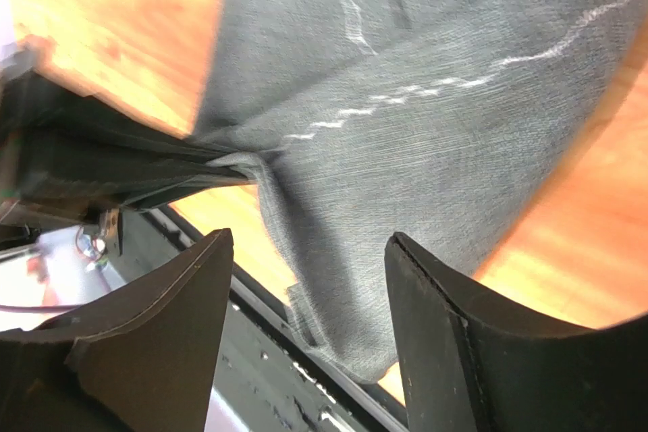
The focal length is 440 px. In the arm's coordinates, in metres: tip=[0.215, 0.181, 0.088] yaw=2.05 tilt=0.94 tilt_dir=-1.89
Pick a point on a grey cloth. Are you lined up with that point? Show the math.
Grey cloth: pixel (417, 61)
Where the gripper would land if lowered vertically: (418, 194)
Gap right in the image ≈ -0.002 m
Gap up in the image ≈ 0.059 m
Image right, in the arm's axes = (cos(yaw), sin(yaw)) = (cos(2.05), sin(2.05)) = (-0.461, 0.887)
Image up, in the arm's axes = (-sin(yaw), cos(yaw)) = (-0.887, -0.461)
Move = gap right · image right + gap up · image up = -0.002 · (-0.461, 0.887) + 0.059 · (-0.887, -0.461) = (-0.051, -0.029) m
New position = tip + move = (0.215, 0.181) + (-0.051, -0.029) = (0.164, 0.152) m
Distance to move = √((-0.051)² + (-0.029)²) = 0.059 m
Lined up (within 0.02 m)? 0.059 ≥ 0.02, so no
